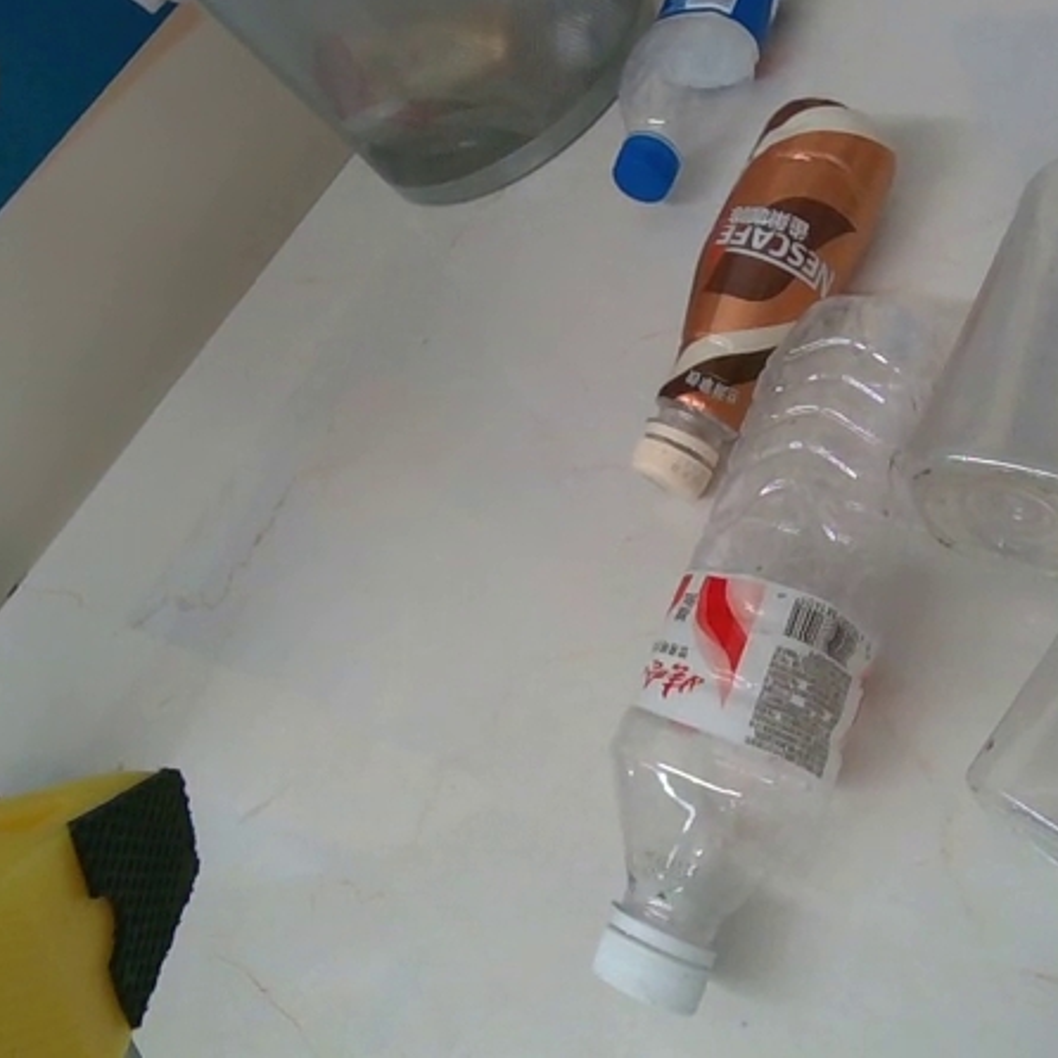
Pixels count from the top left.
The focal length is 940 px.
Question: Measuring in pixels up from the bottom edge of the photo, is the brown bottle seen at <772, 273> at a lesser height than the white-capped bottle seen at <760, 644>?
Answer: No

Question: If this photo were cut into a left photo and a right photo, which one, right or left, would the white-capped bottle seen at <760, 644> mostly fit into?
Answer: Right

